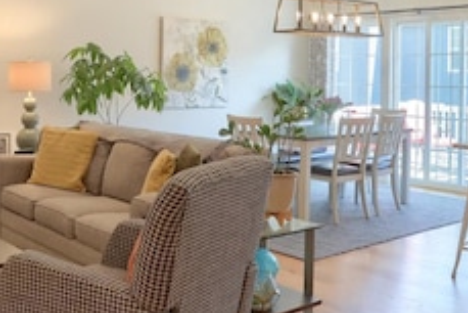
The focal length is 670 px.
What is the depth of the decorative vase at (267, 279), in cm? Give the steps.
Endpoints: (265, 247), (262, 311)
True size ≈ 30.5 cm
Apparent size = sqrt((265 - 262)^2 + (311 - 247)^2) = 64 px
Distance from the camera = focal length * true size / apparent size = 670 * 30.5 / 64 = 319.3 cm
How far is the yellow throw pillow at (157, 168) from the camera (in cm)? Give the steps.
Endpoints: (169, 150), (145, 194)
True size ≈ 30.6 cm
Apparent size = sqrt((169 - 145)^2 + (194 - 150)^2) = 50 px
Distance from the camera = focal length * true size / apparent size = 670 * 30.6 / 50 = 410.0 cm
